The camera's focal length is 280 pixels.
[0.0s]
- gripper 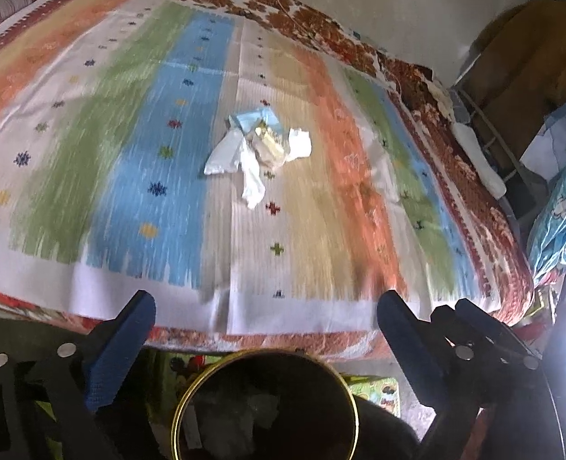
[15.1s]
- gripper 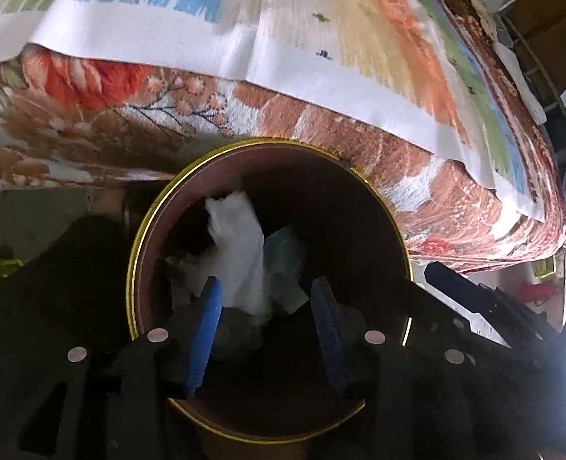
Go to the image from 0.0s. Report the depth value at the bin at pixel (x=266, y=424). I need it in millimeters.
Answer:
435mm, roughly.
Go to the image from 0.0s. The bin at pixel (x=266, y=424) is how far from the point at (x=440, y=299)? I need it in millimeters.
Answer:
That's roughly 402mm.
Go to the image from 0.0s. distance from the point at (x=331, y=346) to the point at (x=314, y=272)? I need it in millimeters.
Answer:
approx 104mm
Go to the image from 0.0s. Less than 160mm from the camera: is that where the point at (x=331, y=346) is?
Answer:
No
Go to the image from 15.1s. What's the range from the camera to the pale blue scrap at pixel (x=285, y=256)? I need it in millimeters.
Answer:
Approximately 376mm.
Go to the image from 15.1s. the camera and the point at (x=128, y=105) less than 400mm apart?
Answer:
Yes
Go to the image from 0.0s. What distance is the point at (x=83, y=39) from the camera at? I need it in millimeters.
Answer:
Depth: 347mm.
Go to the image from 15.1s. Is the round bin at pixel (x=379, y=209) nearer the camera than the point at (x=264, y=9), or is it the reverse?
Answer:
That's the point at (x=264, y=9).
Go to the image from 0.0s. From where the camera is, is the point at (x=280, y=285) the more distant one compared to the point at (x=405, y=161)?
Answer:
No
